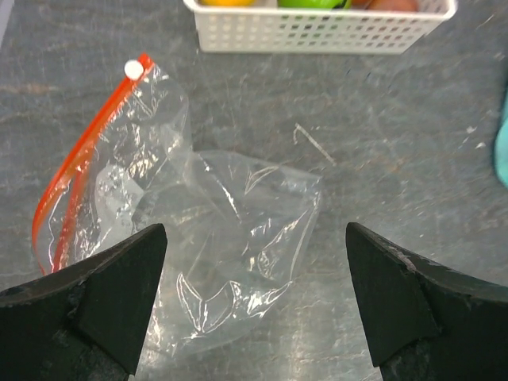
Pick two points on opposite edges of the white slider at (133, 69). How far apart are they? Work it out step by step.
Real size ≈ 1.5 cm
Edge pixels: (125, 63), (140, 74)
Size in the image = √((140 - 125)² + (74 - 63)²) = 19 px
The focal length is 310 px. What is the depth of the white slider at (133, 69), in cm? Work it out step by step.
Depth = focal length · real size / size in the image = 310 · 1.5 / 19 = 24.5 cm
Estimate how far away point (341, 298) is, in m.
0.35
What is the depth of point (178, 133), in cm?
35.4
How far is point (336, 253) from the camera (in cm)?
36.0
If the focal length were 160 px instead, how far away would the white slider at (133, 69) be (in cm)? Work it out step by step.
Depth = focal length · real size / size in the image = 160 · 1.5 / 19 = 12.6 cm
